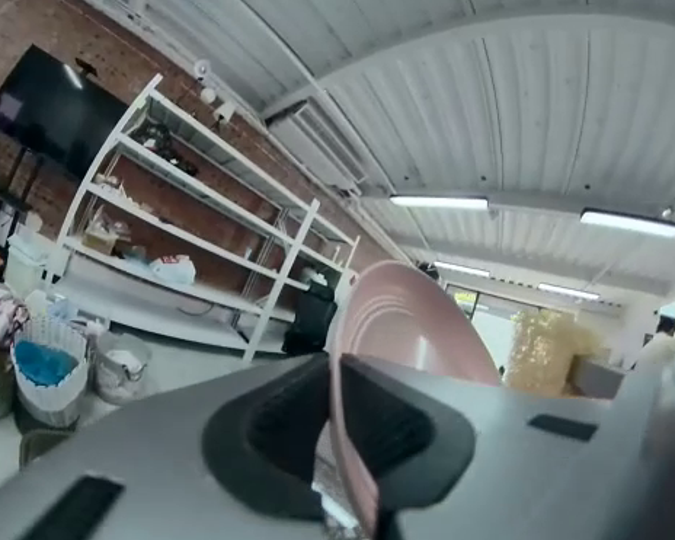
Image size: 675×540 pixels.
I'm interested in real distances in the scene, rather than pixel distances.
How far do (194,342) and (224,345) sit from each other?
13.89 inches

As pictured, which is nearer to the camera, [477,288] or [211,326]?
[211,326]

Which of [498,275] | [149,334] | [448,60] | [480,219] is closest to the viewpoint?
[448,60]

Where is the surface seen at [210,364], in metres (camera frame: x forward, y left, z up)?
(1.820, 1.177, -0.909)

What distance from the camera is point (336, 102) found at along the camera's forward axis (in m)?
1.919

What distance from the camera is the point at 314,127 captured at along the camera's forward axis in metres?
2.098

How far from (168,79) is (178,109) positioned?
872 mm

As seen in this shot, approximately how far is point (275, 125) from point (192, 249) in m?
1.715

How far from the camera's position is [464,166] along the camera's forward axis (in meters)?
2.096

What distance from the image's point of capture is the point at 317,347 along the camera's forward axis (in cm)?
238.1

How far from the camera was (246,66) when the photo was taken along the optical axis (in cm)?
167.6

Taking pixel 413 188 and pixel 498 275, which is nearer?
pixel 413 188

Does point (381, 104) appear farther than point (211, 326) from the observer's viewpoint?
No

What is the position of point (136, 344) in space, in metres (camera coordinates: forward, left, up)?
(1.043, 1.236, -0.494)

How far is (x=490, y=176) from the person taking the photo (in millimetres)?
2043

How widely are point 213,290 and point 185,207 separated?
3.096ft

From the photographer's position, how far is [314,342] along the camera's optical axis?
2365 mm

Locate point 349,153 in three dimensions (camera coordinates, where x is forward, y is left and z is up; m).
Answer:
(2.472, -0.159, 1.436)

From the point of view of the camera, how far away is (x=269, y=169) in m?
2.593

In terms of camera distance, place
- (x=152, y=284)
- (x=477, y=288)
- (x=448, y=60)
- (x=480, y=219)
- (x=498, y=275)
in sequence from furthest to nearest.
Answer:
(x=477, y=288) → (x=498, y=275) → (x=480, y=219) → (x=152, y=284) → (x=448, y=60)

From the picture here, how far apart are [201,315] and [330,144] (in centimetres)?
255.8

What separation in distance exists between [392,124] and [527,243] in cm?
291.4

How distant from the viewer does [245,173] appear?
6.787ft
